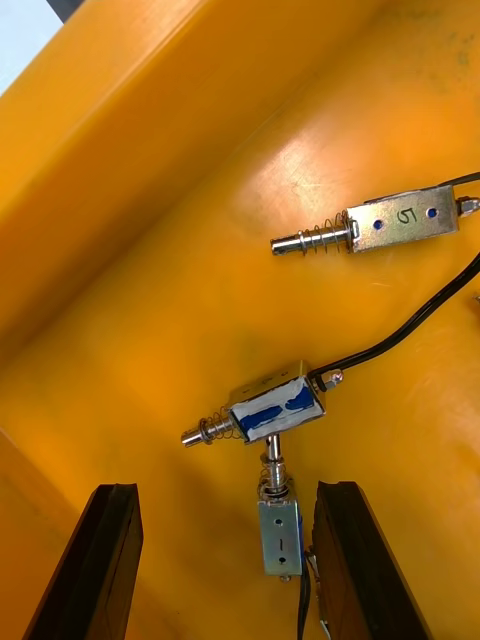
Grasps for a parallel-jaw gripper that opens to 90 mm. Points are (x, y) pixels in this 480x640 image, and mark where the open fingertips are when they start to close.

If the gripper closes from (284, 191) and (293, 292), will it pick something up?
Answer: No

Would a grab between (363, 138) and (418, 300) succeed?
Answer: Yes

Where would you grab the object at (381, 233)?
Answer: [[343, 171], [362, 285]]

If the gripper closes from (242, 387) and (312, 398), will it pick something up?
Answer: No

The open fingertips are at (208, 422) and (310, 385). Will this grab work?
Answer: No

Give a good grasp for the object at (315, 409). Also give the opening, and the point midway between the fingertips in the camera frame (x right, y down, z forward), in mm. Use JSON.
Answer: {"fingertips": [[233, 356], [283, 451]], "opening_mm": 39, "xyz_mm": [10, 33, 138]}

